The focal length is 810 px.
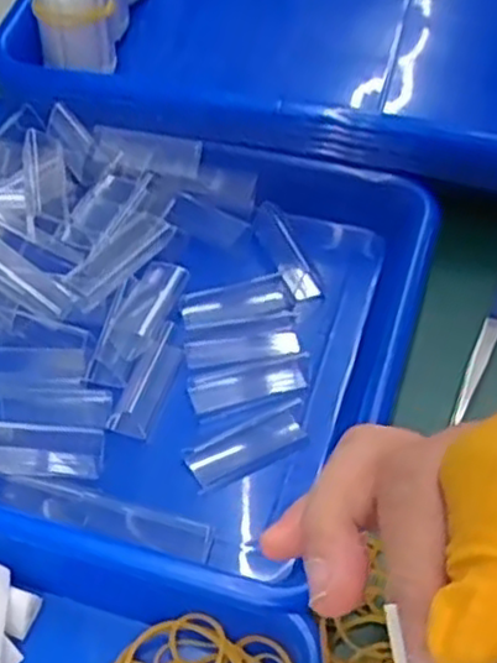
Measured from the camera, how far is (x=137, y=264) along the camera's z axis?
401 mm

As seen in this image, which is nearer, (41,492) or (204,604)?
(204,604)

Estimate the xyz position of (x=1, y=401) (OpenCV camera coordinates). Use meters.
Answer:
(-0.110, 0.031, 0.356)

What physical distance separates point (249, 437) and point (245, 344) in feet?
0.168

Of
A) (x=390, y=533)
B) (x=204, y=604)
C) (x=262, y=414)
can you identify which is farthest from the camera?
(x=262, y=414)

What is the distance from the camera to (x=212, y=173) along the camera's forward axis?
454 mm

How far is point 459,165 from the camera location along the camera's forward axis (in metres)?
0.437

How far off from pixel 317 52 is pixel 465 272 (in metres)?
0.179

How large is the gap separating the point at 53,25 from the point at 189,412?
0.231 m

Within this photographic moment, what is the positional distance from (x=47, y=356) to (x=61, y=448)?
52mm

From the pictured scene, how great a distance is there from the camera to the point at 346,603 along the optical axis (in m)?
0.172

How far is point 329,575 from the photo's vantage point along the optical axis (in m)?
0.172

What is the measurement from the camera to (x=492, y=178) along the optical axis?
43.9 centimetres

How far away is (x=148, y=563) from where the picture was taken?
288 millimetres

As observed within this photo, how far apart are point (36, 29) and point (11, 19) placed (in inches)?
0.54

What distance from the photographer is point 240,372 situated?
0.378m

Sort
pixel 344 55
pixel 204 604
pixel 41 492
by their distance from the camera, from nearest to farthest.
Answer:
pixel 204 604, pixel 41 492, pixel 344 55

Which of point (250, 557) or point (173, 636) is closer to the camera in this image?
point (173, 636)

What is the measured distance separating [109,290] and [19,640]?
17.4cm

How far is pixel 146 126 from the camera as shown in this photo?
0.455 m

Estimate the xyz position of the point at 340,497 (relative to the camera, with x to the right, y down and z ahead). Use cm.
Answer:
(2.1, 3.8, 18.3)

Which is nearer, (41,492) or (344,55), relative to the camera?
(41,492)

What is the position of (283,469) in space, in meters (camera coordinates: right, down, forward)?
(0.015, 0.060, 0.347)
